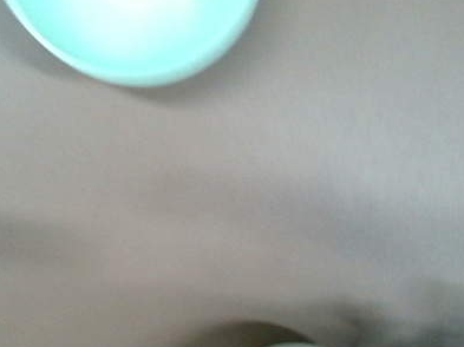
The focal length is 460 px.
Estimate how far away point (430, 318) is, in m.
0.36
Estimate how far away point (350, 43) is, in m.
0.30
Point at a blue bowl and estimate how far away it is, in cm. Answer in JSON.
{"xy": [134, 11], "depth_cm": 27.2}
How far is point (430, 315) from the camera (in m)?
0.35
